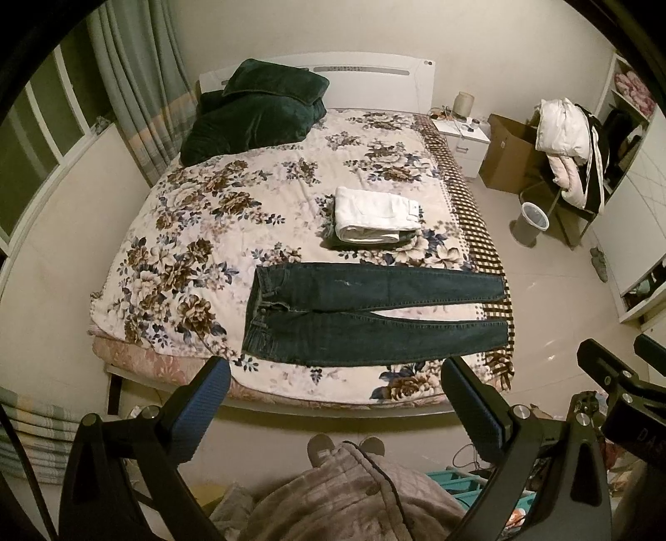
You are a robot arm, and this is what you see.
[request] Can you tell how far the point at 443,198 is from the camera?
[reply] 1.026 metres
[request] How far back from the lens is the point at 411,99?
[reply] 1.497 metres
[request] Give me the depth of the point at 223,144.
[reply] 1.252 metres
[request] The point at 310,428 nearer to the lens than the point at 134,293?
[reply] No
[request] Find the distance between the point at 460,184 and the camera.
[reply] 1.086 metres
